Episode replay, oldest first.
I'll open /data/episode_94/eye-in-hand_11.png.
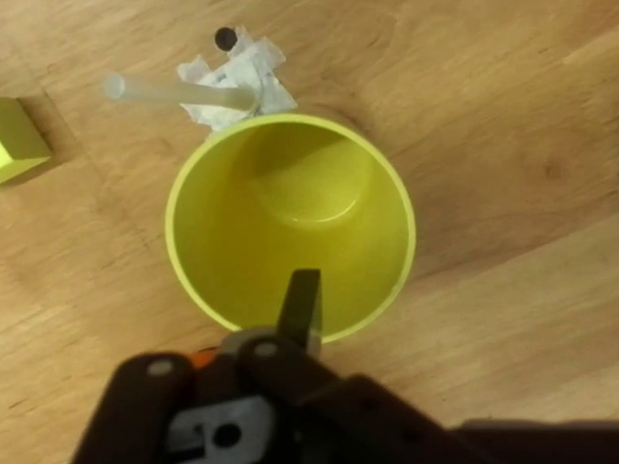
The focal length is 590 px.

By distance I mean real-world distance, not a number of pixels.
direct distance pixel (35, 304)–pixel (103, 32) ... 13.6 cm
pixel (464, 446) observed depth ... 7.9 cm
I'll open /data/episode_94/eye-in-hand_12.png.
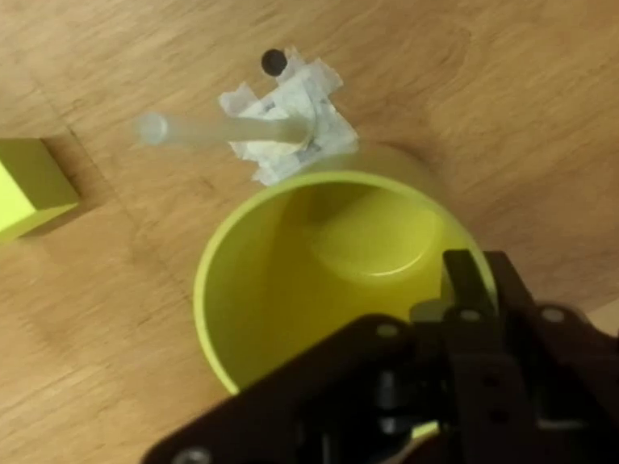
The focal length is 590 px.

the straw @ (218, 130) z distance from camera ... 15.5 cm
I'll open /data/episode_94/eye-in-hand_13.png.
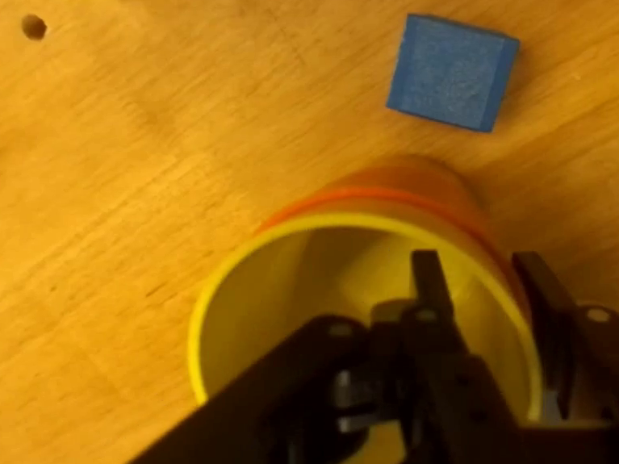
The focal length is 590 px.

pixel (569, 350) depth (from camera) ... 12.0 cm
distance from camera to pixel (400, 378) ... 12.0 cm
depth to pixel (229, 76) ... 21.9 cm
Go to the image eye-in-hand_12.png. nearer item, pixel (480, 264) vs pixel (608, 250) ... pixel (480, 264)
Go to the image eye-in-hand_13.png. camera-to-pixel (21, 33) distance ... 23.3 cm
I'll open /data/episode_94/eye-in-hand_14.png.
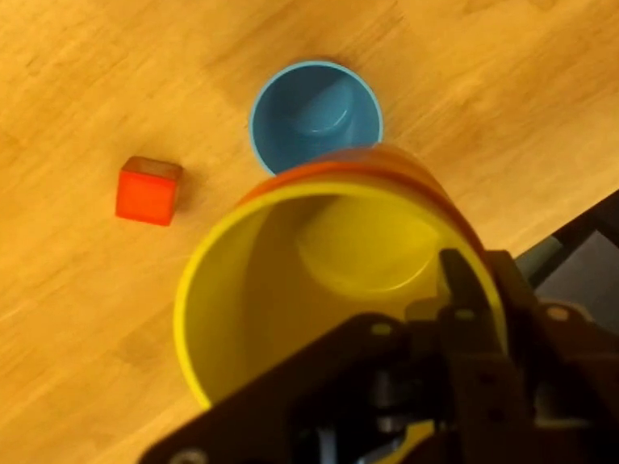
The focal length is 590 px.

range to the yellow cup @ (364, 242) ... 22.9 cm
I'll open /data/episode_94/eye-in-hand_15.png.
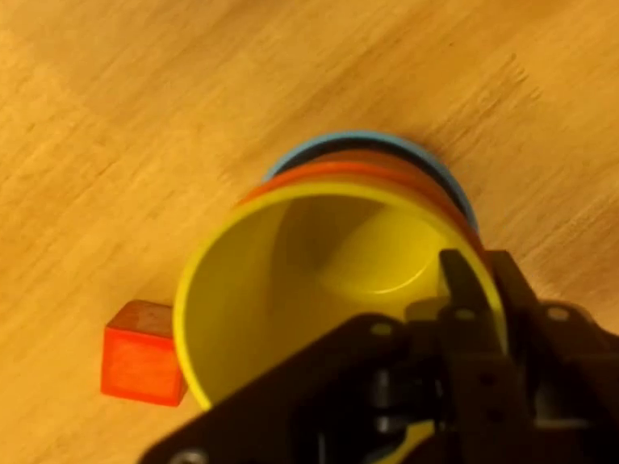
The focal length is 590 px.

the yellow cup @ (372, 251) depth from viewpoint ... 23.3 cm
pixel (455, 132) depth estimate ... 25.8 cm
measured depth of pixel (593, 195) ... 25.9 cm
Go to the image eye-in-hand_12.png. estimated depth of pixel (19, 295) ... 25.8 cm
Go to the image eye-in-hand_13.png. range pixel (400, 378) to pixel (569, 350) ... 3.6 cm
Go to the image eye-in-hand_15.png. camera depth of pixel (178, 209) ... 28.5 cm
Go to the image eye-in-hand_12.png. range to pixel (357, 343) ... 11.6 cm
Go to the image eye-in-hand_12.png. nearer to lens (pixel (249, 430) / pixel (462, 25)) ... pixel (249, 430)
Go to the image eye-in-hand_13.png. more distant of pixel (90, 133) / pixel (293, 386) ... pixel (90, 133)
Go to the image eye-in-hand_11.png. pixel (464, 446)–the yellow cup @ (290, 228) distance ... 19.5 cm
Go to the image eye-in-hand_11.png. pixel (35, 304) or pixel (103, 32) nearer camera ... pixel (103, 32)
